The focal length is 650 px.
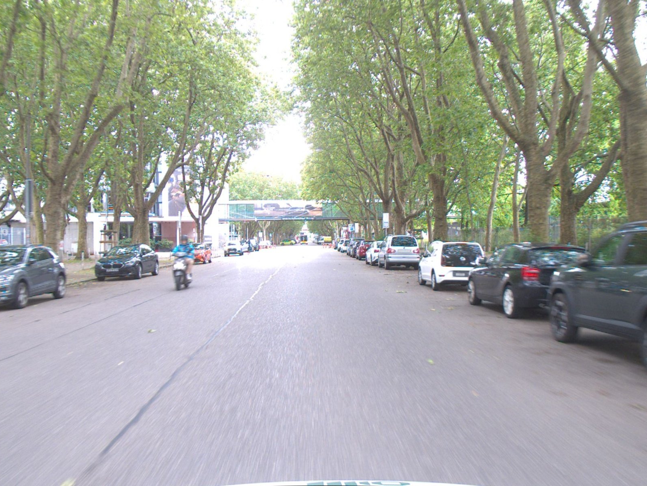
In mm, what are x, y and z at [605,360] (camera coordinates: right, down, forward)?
(3545, 1403, 8205)

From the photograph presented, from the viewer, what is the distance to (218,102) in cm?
5241

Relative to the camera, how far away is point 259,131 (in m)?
70.3

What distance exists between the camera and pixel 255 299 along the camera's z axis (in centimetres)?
1590

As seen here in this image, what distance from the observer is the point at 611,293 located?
8.20 meters

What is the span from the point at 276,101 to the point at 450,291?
161 ft

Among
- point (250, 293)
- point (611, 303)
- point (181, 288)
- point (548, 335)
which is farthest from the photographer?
point (181, 288)

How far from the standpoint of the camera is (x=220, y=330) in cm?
1065

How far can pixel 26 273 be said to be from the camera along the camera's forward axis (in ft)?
54.3

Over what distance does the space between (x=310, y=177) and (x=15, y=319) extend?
210ft

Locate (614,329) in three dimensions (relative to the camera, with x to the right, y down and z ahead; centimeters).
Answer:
(372, 105, 833)

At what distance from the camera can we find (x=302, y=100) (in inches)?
2056

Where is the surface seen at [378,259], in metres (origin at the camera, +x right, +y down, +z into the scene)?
(3.26, 0.94, 38.60)

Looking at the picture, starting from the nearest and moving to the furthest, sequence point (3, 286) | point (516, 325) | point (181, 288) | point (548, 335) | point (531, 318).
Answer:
point (548, 335) < point (516, 325) < point (531, 318) < point (3, 286) < point (181, 288)

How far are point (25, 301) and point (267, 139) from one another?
4919 centimetres

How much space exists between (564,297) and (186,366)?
18.3 ft

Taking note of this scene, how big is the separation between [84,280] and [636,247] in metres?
23.0

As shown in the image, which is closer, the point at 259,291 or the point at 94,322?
the point at 94,322

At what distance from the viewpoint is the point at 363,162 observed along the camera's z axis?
239 ft

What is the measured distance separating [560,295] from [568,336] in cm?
63

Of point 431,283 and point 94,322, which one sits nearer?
point 94,322

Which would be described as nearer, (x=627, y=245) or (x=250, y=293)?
(x=627, y=245)

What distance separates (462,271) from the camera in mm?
19382
